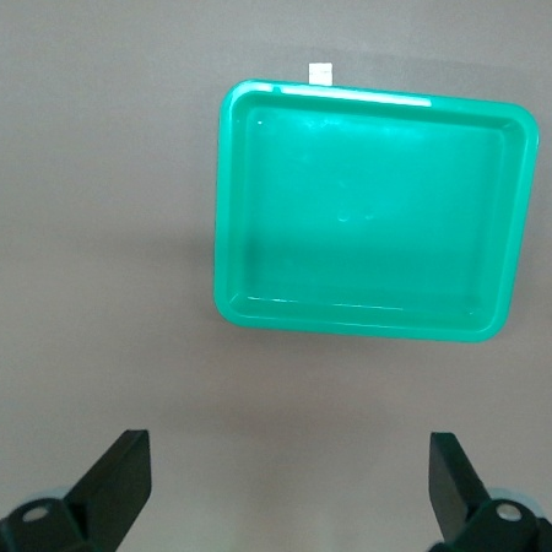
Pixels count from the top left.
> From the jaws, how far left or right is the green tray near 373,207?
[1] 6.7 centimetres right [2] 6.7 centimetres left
1
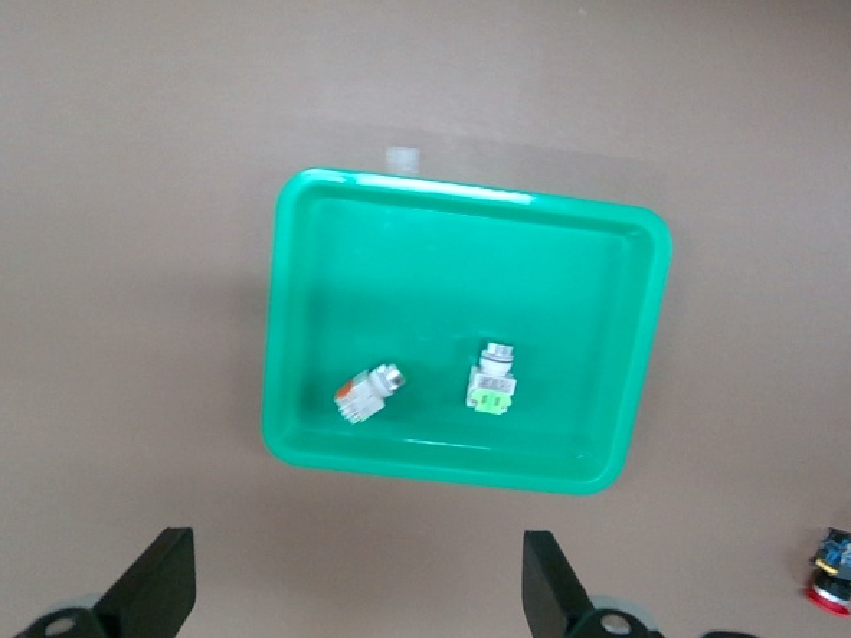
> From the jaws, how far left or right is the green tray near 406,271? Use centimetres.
1.9 centimetres right
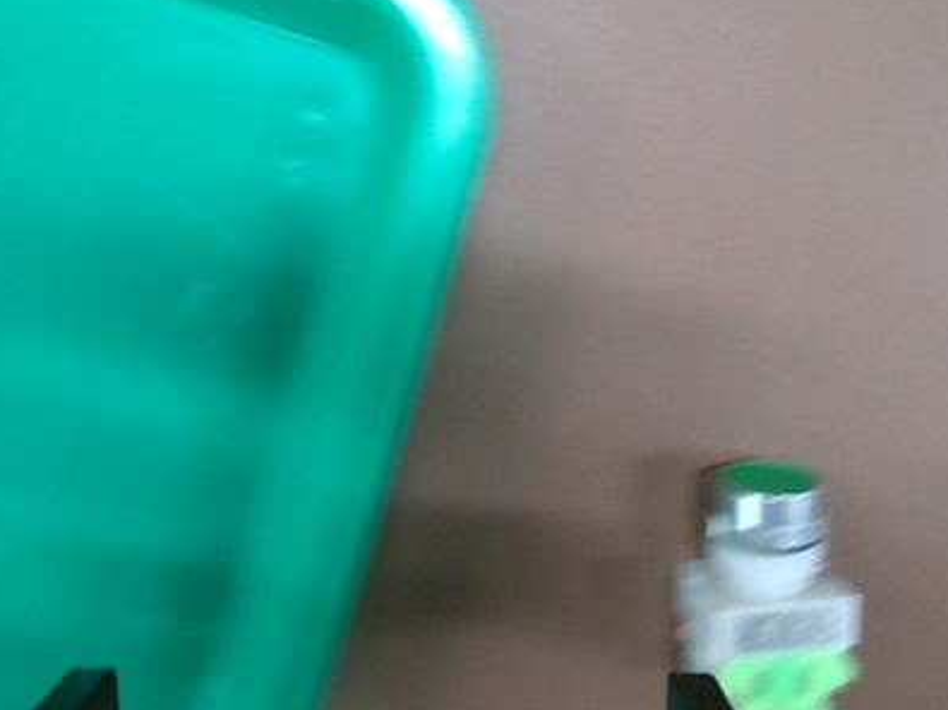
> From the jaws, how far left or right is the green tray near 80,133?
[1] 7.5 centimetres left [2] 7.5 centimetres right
1
